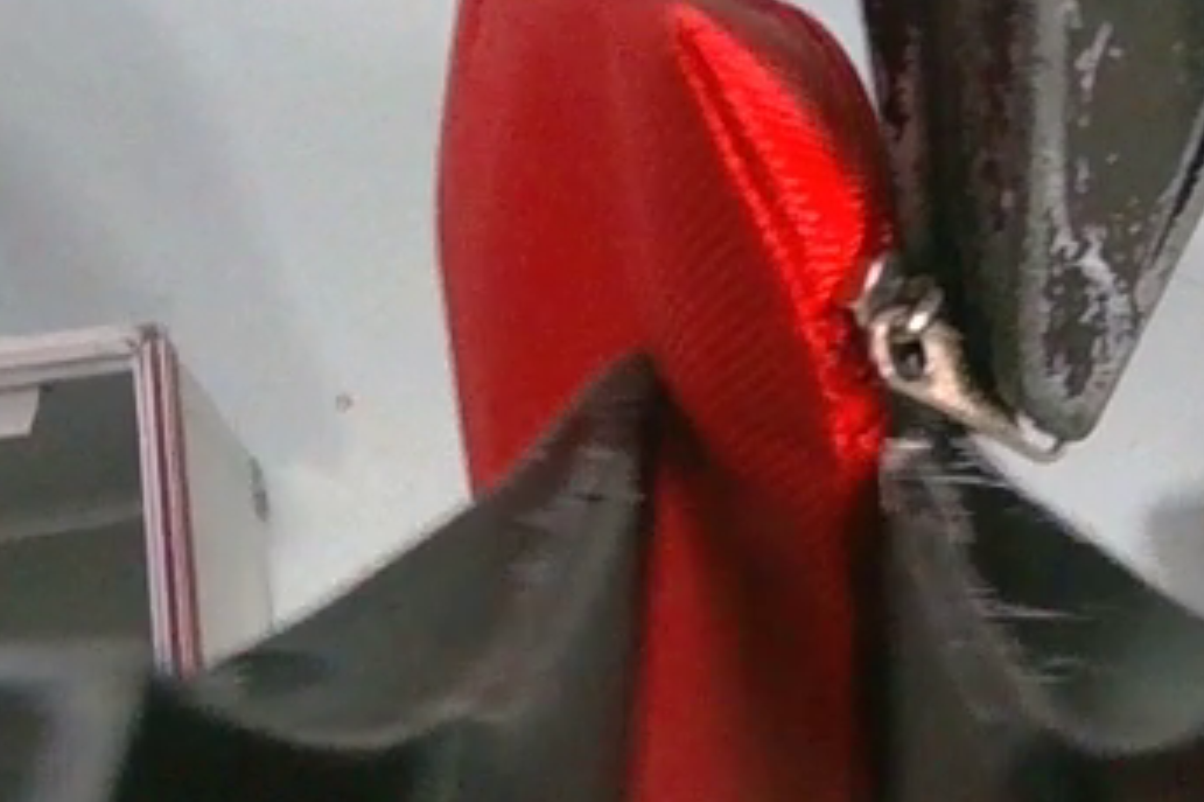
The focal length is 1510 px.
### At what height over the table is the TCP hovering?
To bring its tips level with the table, the hand must descend 22.9 centimetres.

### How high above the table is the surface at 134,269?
Relative to the table, the height of the surface at 134,269 is 0.0 centimetres.

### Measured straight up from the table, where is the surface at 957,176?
Relative to the table, the height of the surface at 957,176 is 27.2 centimetres.

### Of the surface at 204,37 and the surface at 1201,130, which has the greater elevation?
Of the surface at 204,37 and the surface at 1201,130, the surface at 1201,130 is higher.

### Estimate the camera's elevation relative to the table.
The camera is 37.3 centimetres above the table.

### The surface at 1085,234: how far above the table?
Relative to the table, the height of the surface at 1085,234 is 27.0 centimetres.

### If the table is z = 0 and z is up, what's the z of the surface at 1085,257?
Measured up from the table, the surface at 1085,257 is at 26.9 centimetres.

